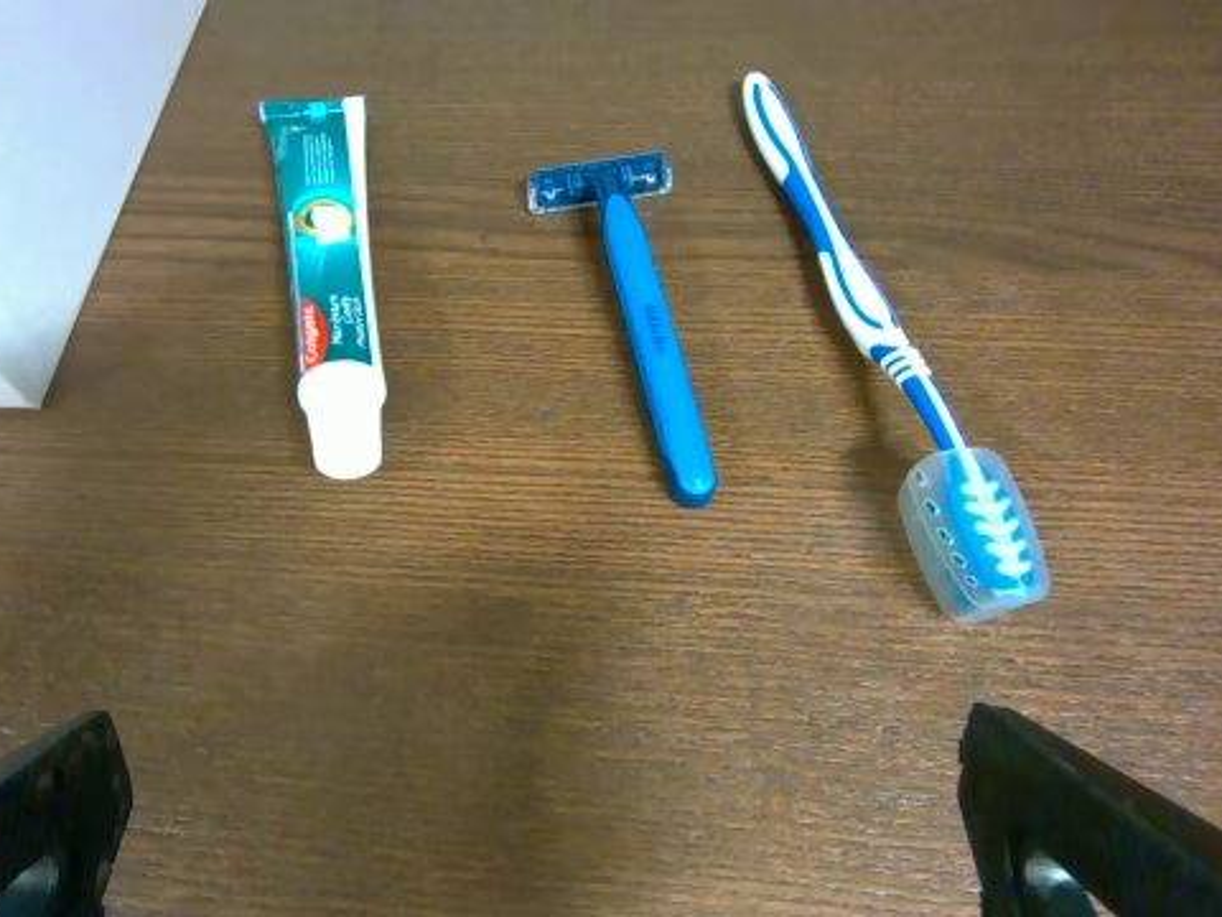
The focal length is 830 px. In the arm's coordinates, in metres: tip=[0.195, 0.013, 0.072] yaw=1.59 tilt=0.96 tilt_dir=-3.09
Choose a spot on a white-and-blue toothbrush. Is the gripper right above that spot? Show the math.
White-and-blue toothbrush: pixel (973, 536)
Spot straight below the gripper: (539, 838)
Offset right in the picture ≈ 0.091 m
Offset up in the picture ≈ 0.056 m
Picture right, in the arm's axes = (cos(yaw), sin(yaw)) = (cos(1.59), sin(1.59)) = (-0.019, 1.000)
Picture up, in the arm's axes = (-sin(yaw), cos(yaw)) = (-1.000, -0.019)
Move = offset right × picture right + offset up × picture up = 0.091 × (-0.019, 1.000) + 0.056 × (-1.000, -0.019) = (-0.058, 0.090) m
Target = tip + move = (0.195, 0.013) + (-0.058, 0.090) = (0.137, 0.103) m
Distance to move = √((-0.058)² + 0.090²) = 0.107 m
Lined up (within 0.02 m)? 0.107 ≥ 0.02, so no
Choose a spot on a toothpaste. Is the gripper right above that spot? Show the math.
Toothpaste: pixel (316, 126)
Spot straight below the gripper: (539, 838)
Offset right in the picture ≈ -0.071 m
Offset up in the picture ≈ 0.205 m
Picture right, in the arm's axes = (cos(yaw), sin(yaw)) = (cos(1.59), sin(1.59)) = (-0.019, 1.000)
Picture up, in the arm's axes = (-sin(yaw), cos(yaw)) = (-1.000, -0.019)
Move = offset right × picture right + offset up × picture up = -0.071 × (-0.019, 1.000) + 0.205 × (-1.000, -0.019) = (-0.204, -0.075) m
Target = tip + move = (0.195, 0.013) + (-0.204, -0.075) = (-0.009, -0.062) m
Distance to move = √((-0.204)² + (-0.075)²) = 0.217 m
Lined up (within 0.02 m)? 0.217 ≥ 0.02, so no
